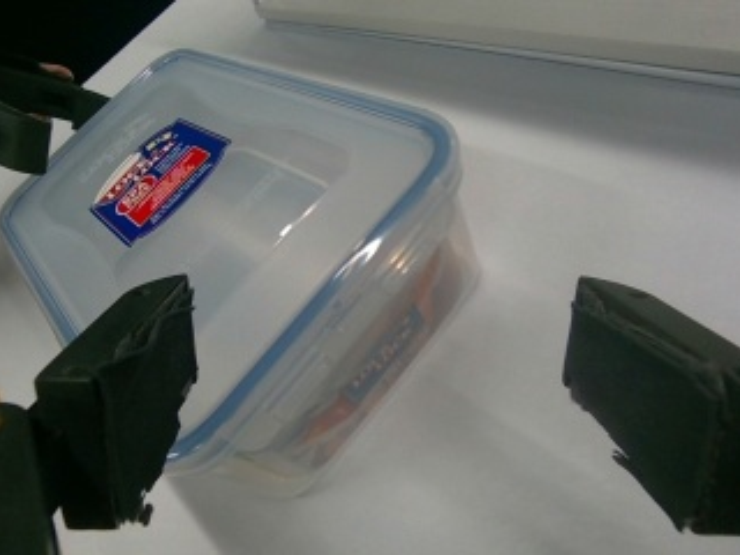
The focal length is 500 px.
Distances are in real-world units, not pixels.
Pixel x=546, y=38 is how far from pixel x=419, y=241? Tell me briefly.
Around 17.3 centimetres, point to point.
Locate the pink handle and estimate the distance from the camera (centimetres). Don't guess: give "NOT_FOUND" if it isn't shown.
NOT_FOUND
